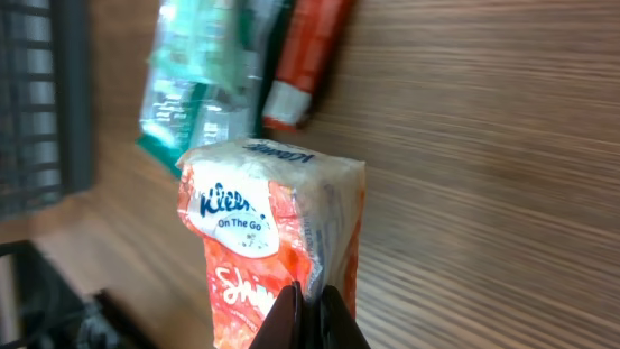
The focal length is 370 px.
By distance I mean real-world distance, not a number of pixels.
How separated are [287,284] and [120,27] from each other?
0.395 metres

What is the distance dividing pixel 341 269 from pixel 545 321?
0.116m

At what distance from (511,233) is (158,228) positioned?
0.339 metres

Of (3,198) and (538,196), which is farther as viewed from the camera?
(3,198)

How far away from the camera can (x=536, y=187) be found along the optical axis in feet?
0.497

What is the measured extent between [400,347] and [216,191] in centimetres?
15.8

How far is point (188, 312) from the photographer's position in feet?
1.200

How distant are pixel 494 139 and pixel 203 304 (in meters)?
0.295

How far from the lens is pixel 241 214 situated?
0.102m

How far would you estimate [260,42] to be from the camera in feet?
0.729

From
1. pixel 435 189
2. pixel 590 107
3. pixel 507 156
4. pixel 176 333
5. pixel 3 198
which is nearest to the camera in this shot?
pixel 590 107

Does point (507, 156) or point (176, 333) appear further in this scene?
point (176, 333)

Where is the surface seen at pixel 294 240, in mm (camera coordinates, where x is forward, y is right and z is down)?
(91, -4, 17)

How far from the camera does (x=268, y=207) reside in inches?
3.73

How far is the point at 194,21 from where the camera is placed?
22.2 cm

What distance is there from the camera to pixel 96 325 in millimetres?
475

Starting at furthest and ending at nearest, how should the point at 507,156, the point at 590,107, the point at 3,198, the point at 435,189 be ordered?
the point at 3,198, the point at 435,189, the point at 507,156, the point at 590,107

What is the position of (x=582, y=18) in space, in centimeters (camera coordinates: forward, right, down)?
(13.4, 10.2, -5.9)

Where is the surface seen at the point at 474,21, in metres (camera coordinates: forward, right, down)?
(0.158, 0.073, -0.067)

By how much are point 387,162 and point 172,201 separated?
0.243m

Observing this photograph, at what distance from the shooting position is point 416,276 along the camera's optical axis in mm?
194

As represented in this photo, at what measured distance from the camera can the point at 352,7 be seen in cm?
19.7

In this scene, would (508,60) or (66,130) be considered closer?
(508,60)
